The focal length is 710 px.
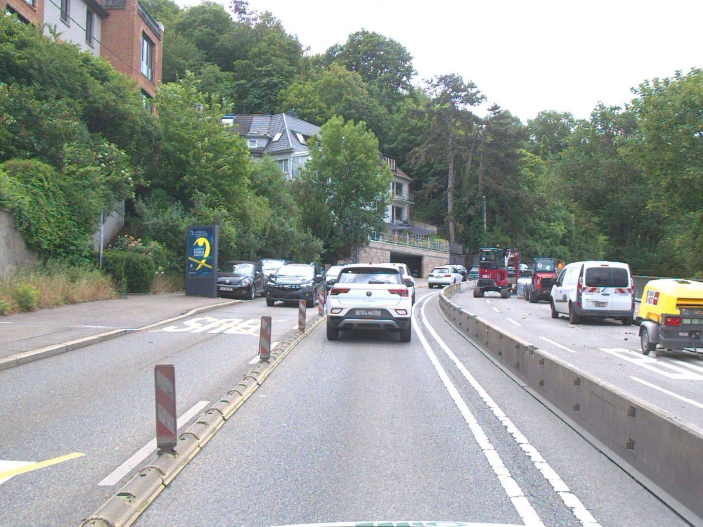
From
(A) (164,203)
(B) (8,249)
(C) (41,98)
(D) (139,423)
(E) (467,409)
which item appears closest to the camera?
(D) (139,423)

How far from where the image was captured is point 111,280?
23359 millimetres

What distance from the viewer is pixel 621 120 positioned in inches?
2059

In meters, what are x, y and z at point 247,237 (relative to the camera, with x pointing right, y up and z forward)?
(-5.30, 1.24, 36.18)

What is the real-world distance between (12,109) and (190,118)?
10.1m

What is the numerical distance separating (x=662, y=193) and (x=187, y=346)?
20043mm

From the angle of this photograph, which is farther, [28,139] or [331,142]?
[331,142]

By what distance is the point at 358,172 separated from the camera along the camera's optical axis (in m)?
56.6

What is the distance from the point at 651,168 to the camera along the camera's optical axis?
26181mm

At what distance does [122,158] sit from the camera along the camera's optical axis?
27.8 metres

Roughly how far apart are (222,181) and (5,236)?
13.4 m

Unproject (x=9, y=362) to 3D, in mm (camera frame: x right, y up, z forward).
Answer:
(-4627, -1281, 9754)

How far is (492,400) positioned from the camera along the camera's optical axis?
8.23 metres

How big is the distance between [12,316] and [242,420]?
36.9 ft

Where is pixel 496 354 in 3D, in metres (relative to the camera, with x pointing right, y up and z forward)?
(2.53, -1.51, 12.31)

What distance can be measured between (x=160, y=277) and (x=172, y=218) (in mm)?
2600

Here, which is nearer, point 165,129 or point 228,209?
point 165,129

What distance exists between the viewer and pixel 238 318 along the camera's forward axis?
19.5 m

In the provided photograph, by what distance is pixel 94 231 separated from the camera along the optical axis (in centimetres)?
2427

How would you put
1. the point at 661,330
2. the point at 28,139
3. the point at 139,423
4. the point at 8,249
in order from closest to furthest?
the point at 139,423 → the point at 661,330 → the point at 8,249 → the point at 28,139

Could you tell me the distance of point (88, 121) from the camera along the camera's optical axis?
98.1 ft

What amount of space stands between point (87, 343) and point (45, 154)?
1447 centimetres

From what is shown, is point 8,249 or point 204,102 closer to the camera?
point 8,249
